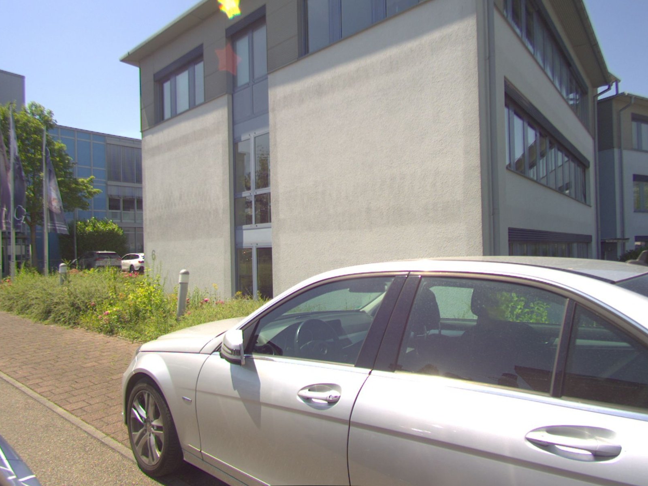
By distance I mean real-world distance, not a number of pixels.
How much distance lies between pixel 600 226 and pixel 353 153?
15425mm

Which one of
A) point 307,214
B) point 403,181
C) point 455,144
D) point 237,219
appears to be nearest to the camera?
point 455,144

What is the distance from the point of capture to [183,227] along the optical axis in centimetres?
1403

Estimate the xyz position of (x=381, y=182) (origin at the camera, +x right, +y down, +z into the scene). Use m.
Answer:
(1.26, -1.28, 8.84)

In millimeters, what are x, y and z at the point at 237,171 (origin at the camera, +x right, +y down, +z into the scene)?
(-2727, -2180, 12647)

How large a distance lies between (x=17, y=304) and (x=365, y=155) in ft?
29.7

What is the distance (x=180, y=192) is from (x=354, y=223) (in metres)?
7.65

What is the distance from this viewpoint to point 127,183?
36587 mm

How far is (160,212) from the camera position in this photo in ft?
49.5

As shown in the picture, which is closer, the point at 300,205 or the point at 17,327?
the point at 17,327

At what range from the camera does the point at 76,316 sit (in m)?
8.05

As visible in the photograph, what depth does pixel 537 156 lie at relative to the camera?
1135cm

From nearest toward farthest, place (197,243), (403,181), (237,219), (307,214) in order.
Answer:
(403,181)
(307,214)
(237,219)
(197,243)

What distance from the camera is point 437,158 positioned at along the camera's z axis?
8.01m

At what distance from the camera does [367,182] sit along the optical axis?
29.8 ft

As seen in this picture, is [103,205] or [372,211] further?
[103,205]

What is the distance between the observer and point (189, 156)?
13755mm

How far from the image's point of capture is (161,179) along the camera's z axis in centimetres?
1503

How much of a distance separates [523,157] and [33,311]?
40.7 ft

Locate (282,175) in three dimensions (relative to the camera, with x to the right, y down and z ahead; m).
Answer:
(-1.11, -1.75, 10.81)

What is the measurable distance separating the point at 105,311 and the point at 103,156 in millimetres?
32778

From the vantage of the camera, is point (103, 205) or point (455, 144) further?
point (103, 205)

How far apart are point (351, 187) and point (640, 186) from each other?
2096cm
